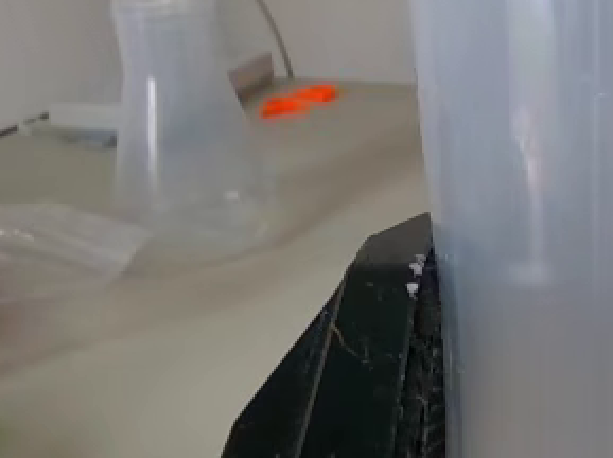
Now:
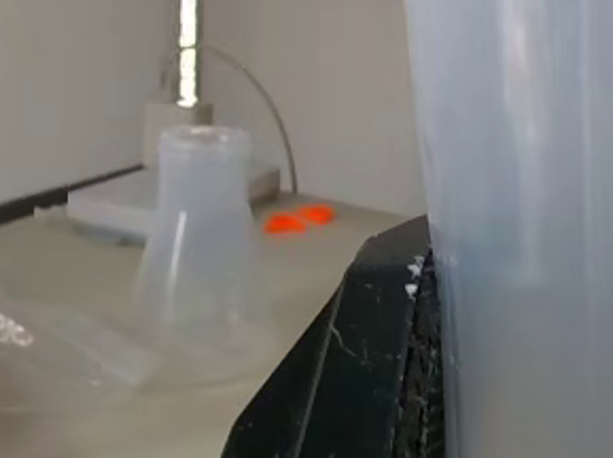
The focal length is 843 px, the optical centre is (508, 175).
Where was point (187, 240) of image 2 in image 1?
[162, 110]
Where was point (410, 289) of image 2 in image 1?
on the gripper
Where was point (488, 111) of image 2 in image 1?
moved
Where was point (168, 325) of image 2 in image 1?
[159, 206]
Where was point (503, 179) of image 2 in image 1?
moved
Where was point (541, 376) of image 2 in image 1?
moved
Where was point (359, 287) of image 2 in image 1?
on the gripper
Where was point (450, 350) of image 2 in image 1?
on the gripper
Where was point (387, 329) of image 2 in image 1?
on the gripper
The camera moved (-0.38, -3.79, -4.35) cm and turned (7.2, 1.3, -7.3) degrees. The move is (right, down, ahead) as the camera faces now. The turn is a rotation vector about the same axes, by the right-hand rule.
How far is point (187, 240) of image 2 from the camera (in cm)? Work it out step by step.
Match in image 1: (162, 110)
Lens distortion: small
Corrected for the turn = (162, 110) rotated by (-7.2, -1.3, 7.3) degrees = (146, 171)
Parallax in y = 171 - 240 = -69 px
Pixels from centre = 171 - 175 = -4 px
Depth = (focal length × move down - pixels from centre × move ahead) / parallax = (843 × (-3.79) - (-4) × (-4.35)) / (-69) = (-3194.97 - 17.4) / (-69) = -3212.37 / (-69) = 46.6 cm
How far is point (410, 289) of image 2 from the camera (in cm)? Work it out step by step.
Match in image 1: it moves with the camera, so can't triangulate
Depth by eye ≈ 7.6 cm
